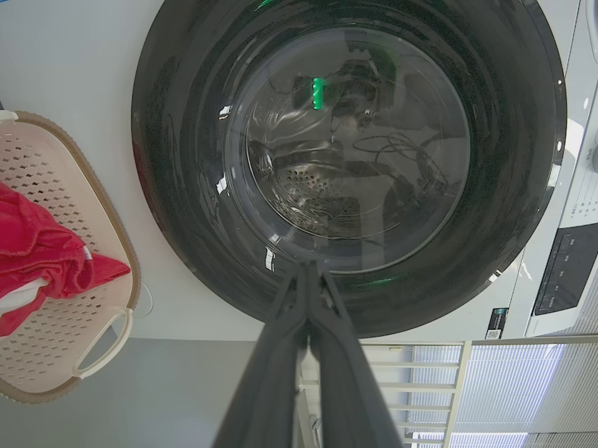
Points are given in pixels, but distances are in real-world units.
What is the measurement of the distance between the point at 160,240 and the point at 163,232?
0.055 meters

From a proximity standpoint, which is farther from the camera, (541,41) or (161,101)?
(161,101)

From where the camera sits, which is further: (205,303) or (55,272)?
(205,303)

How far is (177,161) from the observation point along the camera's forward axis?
341mm

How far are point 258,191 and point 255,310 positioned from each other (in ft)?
0.531

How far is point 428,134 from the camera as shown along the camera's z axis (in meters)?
0.322

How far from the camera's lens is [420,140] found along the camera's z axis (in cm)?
32.7

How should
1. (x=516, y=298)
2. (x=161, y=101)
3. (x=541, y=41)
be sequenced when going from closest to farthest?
1. (x=541, y=41)
2. (x=161, y=101)
3. (x=516, y=298)

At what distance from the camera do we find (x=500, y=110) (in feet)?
0.906

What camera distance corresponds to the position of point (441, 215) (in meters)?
0.351

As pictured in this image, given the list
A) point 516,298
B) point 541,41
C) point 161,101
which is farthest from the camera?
point 516,298

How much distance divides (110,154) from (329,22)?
0.298m

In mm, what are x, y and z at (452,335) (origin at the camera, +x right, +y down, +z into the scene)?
(228, 166, 438)

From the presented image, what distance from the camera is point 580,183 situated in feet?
1.023

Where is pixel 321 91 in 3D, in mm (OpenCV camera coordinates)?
(25, -145, 326)

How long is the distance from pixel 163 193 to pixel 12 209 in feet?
0.485

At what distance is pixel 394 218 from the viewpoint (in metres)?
0.373

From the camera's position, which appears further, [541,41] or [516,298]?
[516,298]

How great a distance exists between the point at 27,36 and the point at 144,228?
0.251 metres

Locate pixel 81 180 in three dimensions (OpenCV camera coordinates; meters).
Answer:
(-0.267, -0.053, 0.379)

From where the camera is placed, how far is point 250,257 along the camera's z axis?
15.69 inches

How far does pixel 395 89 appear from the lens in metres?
0.309

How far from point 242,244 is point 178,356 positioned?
513 millimetres
